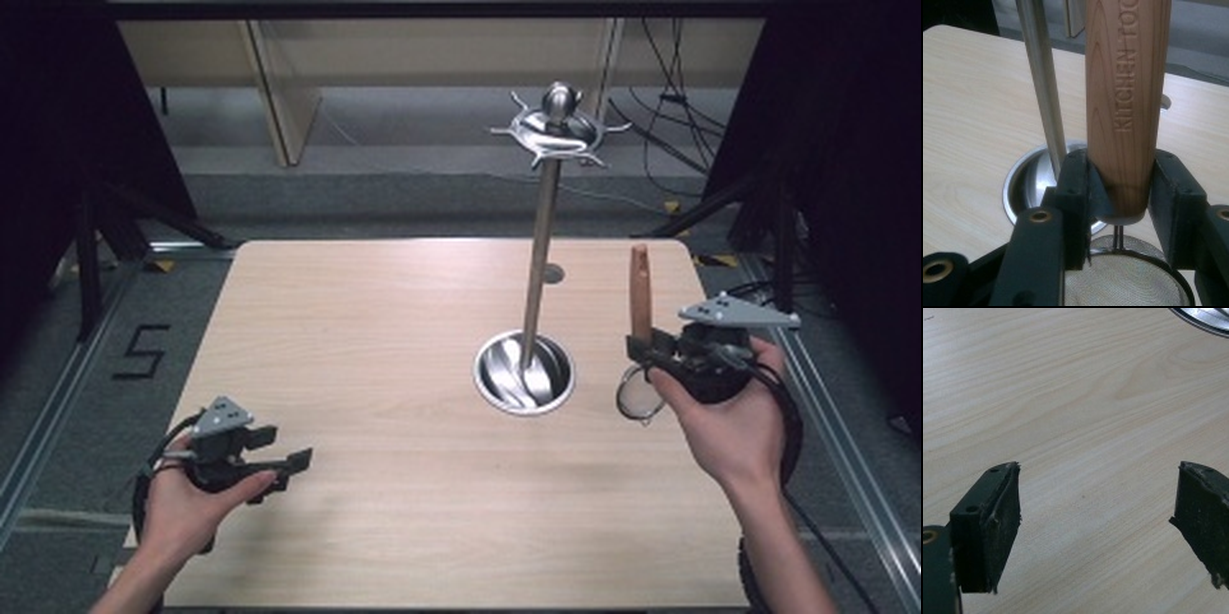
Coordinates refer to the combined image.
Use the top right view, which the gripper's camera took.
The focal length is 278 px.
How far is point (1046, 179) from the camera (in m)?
0.35
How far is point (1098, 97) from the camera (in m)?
0.09
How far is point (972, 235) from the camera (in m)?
0.31
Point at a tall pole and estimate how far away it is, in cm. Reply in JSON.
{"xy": [1042, 82], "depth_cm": 23.4}
